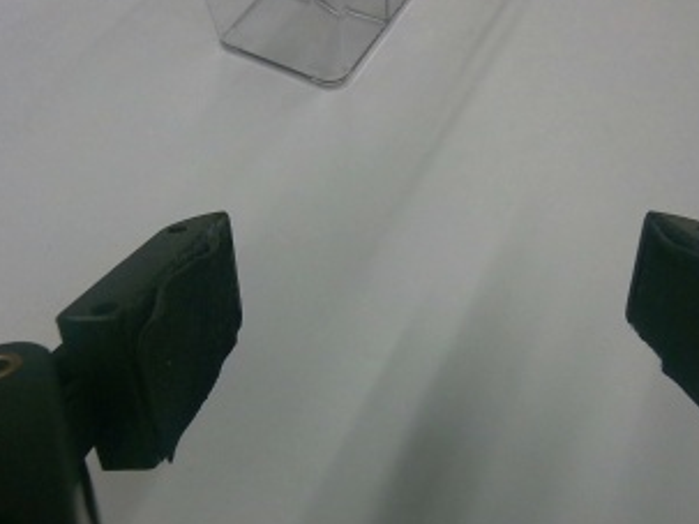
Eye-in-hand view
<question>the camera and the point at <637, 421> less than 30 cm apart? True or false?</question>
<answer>True.</answer>
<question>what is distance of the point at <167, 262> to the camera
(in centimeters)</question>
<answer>8.2 cm.</answer>
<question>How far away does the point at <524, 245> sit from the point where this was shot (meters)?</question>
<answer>0.164 m.</answer>
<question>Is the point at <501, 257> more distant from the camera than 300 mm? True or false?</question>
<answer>False.</answer>
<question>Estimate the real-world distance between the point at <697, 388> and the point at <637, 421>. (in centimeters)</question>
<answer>6.8 cm.</answer>
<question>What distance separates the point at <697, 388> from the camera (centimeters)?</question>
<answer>7.7 cm.</answer>
